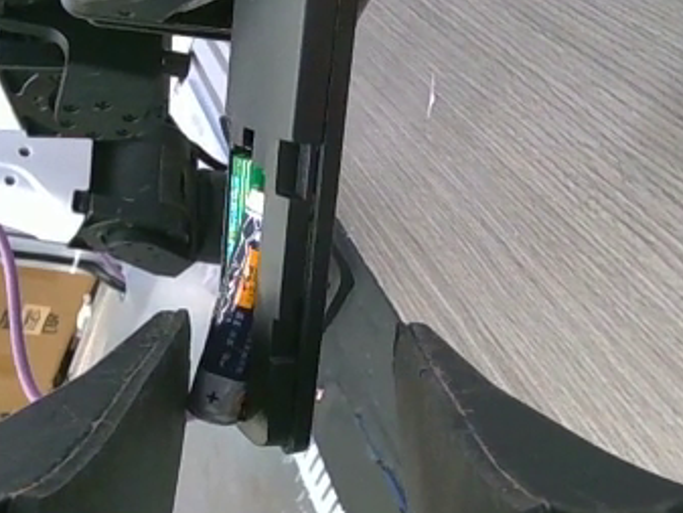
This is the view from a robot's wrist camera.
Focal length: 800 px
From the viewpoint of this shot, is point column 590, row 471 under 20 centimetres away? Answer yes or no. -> yes
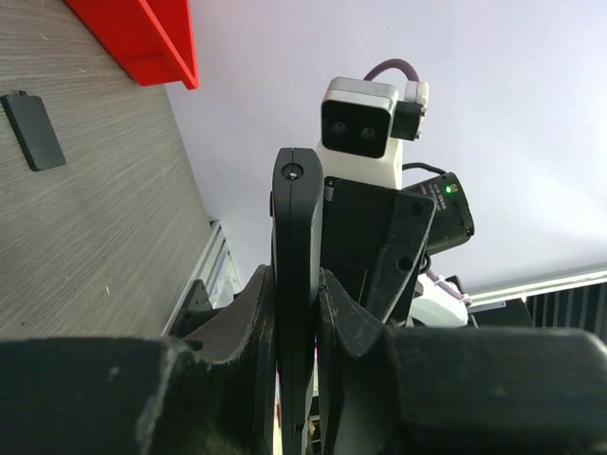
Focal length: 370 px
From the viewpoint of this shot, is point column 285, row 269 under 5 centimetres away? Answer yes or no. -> no
